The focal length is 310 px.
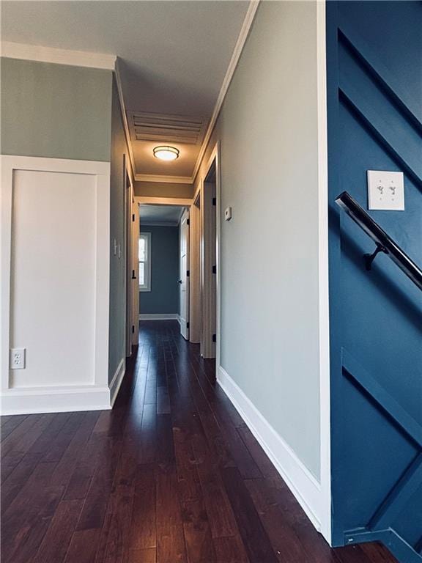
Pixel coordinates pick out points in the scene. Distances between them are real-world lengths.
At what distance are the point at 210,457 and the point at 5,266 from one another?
5.80 feet

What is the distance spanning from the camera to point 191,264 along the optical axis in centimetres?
469

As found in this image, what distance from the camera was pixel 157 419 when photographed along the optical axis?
1.98 meters

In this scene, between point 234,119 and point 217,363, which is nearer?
point 234,119

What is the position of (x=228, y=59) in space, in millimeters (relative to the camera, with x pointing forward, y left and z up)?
(2270, -124, 1597)

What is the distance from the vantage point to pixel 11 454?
154 cm

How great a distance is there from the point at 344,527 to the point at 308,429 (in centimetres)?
30

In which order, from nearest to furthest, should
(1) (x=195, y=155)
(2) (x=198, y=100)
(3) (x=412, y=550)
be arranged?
(3) (x=412, y=550) < (2) (x=198, y=100) < (1) (x=195, y=155)

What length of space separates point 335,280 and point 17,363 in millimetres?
2093

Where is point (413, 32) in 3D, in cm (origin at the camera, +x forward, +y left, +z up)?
(115, -74, 91)

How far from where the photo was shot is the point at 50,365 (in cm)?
216

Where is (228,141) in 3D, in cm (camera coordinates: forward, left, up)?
(253, -14, 112)

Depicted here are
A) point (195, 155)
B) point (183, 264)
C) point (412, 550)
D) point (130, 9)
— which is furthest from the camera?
point (183, 264)

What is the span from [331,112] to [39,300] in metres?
2.05

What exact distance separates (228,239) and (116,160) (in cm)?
114

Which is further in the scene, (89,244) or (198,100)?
(198,100)

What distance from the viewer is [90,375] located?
7.22 feet

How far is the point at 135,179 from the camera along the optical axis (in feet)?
15.2

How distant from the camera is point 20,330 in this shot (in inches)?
83.8

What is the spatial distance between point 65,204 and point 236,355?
5.28 ft

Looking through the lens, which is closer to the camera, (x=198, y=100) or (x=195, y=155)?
(x=198, y=100)

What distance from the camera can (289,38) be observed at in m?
1.36

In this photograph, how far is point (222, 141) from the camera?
2.79 m
